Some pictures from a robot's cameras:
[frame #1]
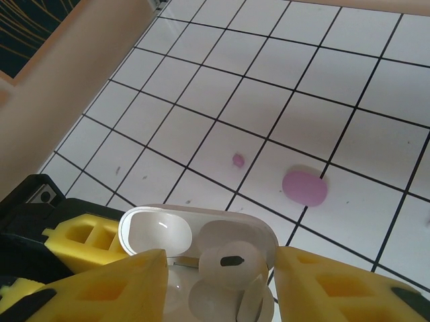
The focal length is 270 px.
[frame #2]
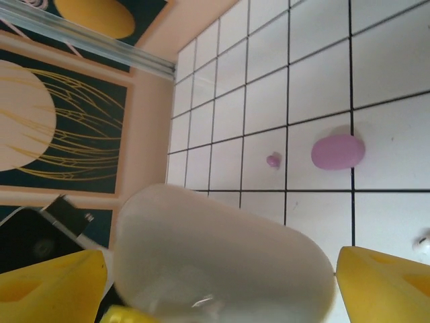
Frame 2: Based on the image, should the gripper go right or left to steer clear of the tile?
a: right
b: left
b
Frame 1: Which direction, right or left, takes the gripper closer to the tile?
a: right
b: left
a
